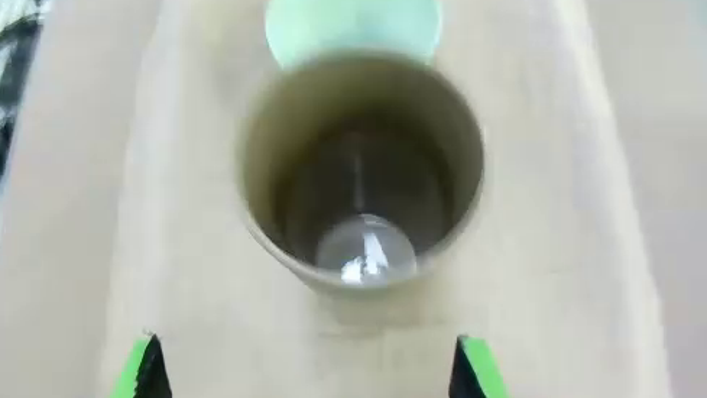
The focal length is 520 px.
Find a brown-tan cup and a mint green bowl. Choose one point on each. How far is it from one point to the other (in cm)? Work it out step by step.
Brown-tan cup: at (359, 172), depth ≈ 26.6 cm
Mint green bowl: at (353, 9), depth ≈ 34.6 cm
Difference in the image plane ≈ 11.8 cm
Depth difference = 34.6 - 26.6 = 8.0 cm
Total distance = sqrt(difference in the image plane^2 + depth difference^2) = sqrt(11.8^2 + 8.0^2) = 14.3 cm
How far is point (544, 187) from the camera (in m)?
0.316
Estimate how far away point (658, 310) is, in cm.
28.6
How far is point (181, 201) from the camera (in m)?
0.342
